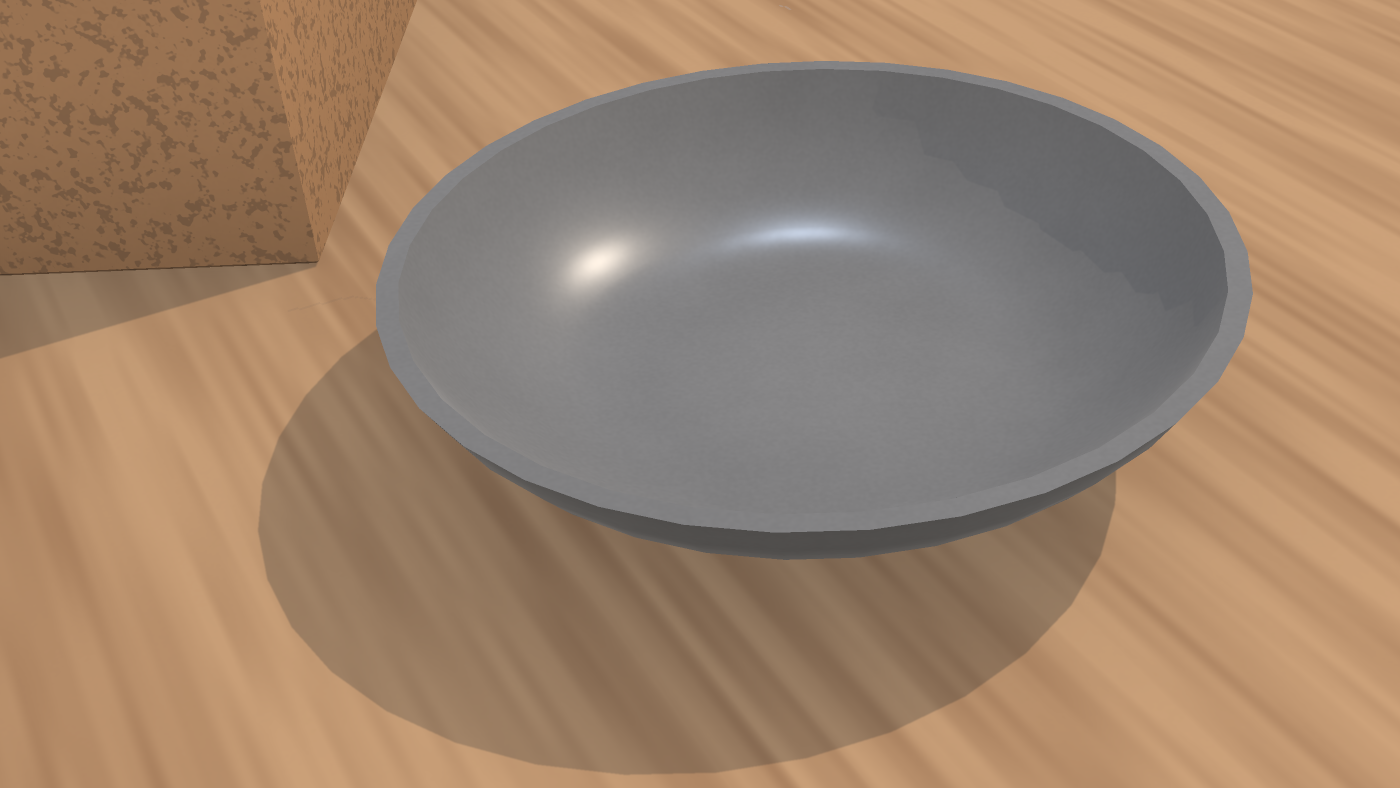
Measured from the camera, the farther of the point at (x=831, y=766) and the point at (x=985, y=243) is the point at (x=985, y=243).
The range from the camera to the bowl at (x=813, y=305) is 0.250 m.
From the camera's viewpoint, the closer of the point at (x=275, y=315) and the point at (x=1076, y=21) is the point at (x=275, y=315).
